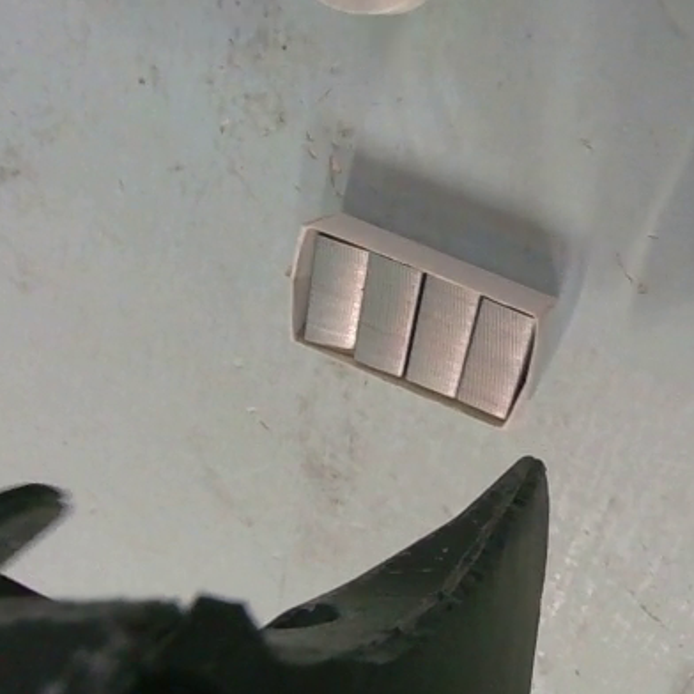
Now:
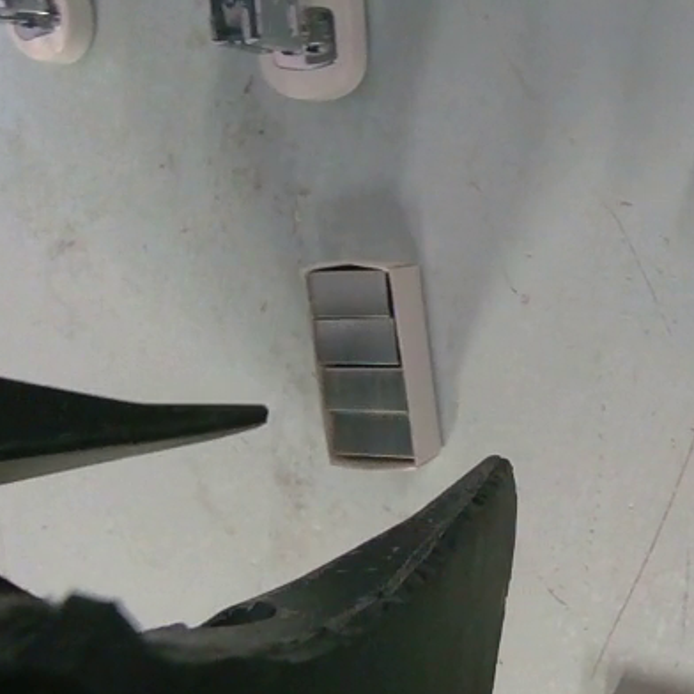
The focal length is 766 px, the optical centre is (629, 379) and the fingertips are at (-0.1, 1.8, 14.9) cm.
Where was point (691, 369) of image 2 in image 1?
out of view
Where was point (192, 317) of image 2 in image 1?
[191, 277]
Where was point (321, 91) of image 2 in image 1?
[375, 1]
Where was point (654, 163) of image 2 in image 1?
out of view
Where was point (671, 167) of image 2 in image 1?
out of view
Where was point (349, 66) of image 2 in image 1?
out of view
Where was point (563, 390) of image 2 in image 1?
[682, 396]
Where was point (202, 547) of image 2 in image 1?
[213, 537]
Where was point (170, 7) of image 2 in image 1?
out of view
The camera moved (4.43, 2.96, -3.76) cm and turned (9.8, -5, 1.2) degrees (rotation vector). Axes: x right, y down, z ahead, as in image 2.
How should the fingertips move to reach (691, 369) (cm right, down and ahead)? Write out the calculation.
In image 1: out of view, so can't triangulate
Depth: about 19.1 cm
Right of the camera = (x - centre x) * depth / focal length = (691 - 629) * 19.1 / 766 = 1.5 cm
Down from the camera = (y - centre y) * depth / focal length = (369 - 379) * 19.1 / 766 = -0.2 cm
Offset = (right, down, depth) - fingertips = (1.5, -0.2, 19.1) - (-0.1, 1.8, 14.9) = (1.6, -2.0, 4.2) cm
Between the fingers? no
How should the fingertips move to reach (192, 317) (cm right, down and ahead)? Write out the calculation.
In image 1: (191, 277)
Lens distortion: small
Without the rotation = (191, 277) rotated by (-9.8, 5, -1.2) degrees = (278, 418)
Disparity in y = 418 - 317 = 101 px
Pixels from centre = 418 - 379 = 39 px
Depth = (focal length * move down - pixels from centre * move ahead) / disparity = (766 * 2.96 - 39 * (-3.76)) / 101 = (2267.36 - (-146.64)) / 101 = 2414 / 101 = 23.9 cm
Right of the camera: about -13.8 cm
Down from the camera: about -2.0 cm
Offset = (right, down, depth) - fingertips = (-13.8, -2.0, 23.9) - (-0.1, 1.8, 14.9) = (-13.7, -3.8, 9.0) cm
Between the fingers? no
